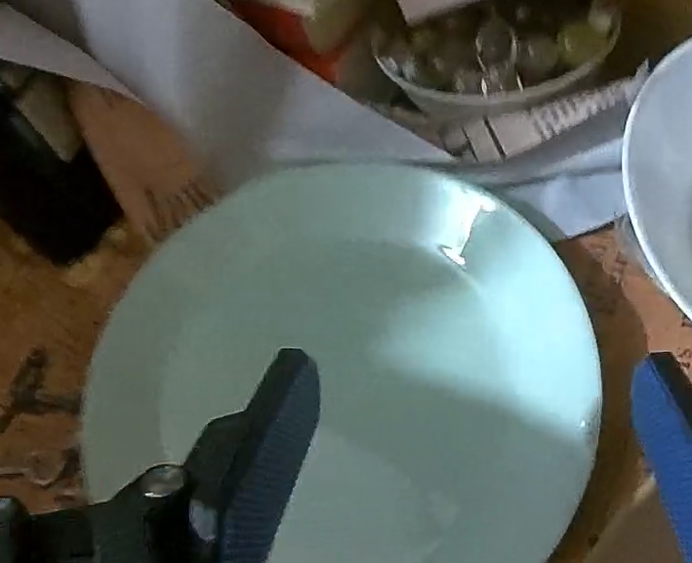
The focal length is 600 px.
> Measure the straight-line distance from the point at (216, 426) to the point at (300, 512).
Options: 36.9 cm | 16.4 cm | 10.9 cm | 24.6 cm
10.9 cm
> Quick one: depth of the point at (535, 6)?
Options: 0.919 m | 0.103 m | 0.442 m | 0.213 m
0.213 m
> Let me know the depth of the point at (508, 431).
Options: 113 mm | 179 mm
179 mm
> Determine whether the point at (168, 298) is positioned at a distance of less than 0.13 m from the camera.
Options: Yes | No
No
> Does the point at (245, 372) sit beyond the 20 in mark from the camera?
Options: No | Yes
No
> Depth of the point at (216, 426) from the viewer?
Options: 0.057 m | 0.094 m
0.094 m
